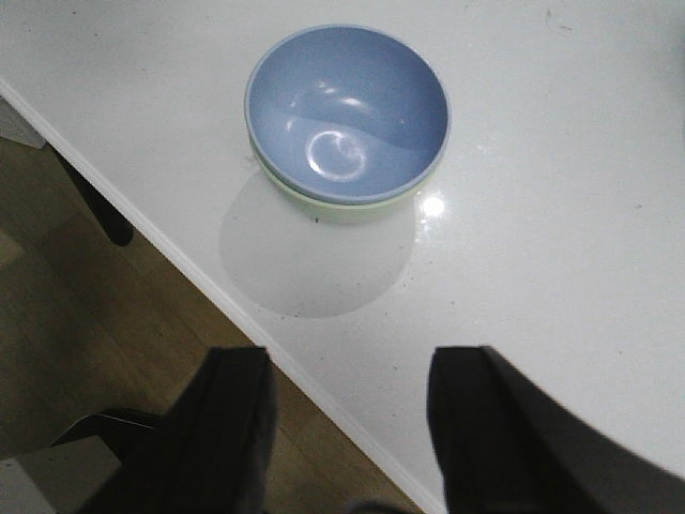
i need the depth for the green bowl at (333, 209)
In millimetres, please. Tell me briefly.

The distance between the lens and the green bowl at (333, 209) is 341mm.

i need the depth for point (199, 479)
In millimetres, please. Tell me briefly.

The z-distance from the camera to point (199, 479) is 74mm.

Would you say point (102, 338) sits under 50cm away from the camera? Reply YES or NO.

NO

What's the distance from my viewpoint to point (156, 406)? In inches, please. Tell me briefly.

The camera sees point (156, 406) at a depth of 42.3in.

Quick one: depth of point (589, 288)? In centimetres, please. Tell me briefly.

Point (589, 288) is at a depth of 37.1cm.

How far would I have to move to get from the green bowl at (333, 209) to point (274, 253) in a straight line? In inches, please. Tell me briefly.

The straight-line distance between the green bowl at (333, 209) and point (274, 253) is 2.4in.

